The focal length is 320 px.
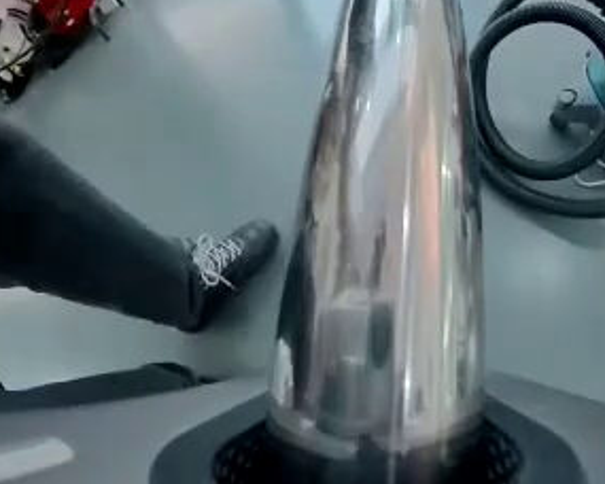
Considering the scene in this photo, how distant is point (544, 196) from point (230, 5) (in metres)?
1.294

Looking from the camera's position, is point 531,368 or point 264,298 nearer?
point 531,368

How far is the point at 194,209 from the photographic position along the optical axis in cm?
78.1

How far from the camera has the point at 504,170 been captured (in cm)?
52.3

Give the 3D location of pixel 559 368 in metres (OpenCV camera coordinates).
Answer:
(0.403, 0.223, 0.413)

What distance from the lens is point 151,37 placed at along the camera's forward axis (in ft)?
3.944

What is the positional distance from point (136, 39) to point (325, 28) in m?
0.922

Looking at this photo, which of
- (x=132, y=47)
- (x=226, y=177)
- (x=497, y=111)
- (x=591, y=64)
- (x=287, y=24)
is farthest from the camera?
(x=132, y=47)

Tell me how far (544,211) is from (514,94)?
0.315 meters

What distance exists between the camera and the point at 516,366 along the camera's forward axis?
44.1 cm

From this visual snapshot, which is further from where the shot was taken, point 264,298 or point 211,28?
point 211,28

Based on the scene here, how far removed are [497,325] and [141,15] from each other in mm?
1904

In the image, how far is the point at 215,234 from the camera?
728mm

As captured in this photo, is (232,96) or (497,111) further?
(232,96)

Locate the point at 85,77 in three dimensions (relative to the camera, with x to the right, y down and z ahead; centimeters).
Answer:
(-101.5, -69.8, 127.7)

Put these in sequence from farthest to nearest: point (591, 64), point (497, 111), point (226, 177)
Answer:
point (226, 177), point (497, 111), point (591, 64)

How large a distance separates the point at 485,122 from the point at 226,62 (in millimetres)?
806

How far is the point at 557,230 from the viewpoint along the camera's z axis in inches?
18.76

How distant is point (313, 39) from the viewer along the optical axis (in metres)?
0.868

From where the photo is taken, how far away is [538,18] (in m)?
0.368

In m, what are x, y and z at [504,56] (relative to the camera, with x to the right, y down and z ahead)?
(0.497, -0.471, 0.632)

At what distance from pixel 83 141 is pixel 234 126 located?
65.8cm

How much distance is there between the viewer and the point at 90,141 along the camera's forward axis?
1049mm
